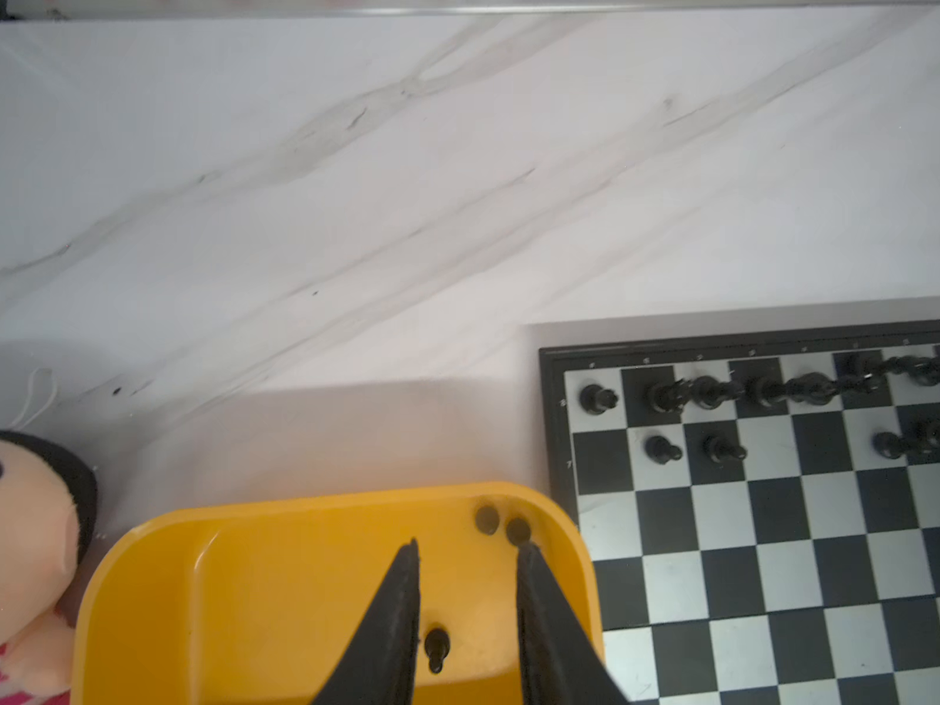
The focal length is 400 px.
Q: Starting from the centre of the picture, which direction leads toward the black pawn near (661, 449), left or right?
A: right
Q: If a vertical line through the gripper splits the frame and I delete the piece lacking the black pawn near (661, 449), is it the right or left piece that gets deleted?
A: left
